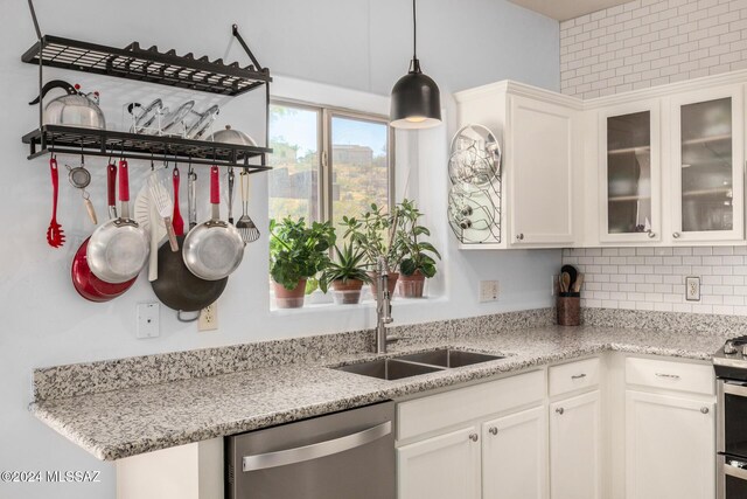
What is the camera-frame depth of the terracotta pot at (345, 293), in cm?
287.1
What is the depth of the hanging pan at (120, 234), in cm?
194.4
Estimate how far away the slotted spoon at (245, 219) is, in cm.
235.7
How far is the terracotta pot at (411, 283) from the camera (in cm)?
316.0
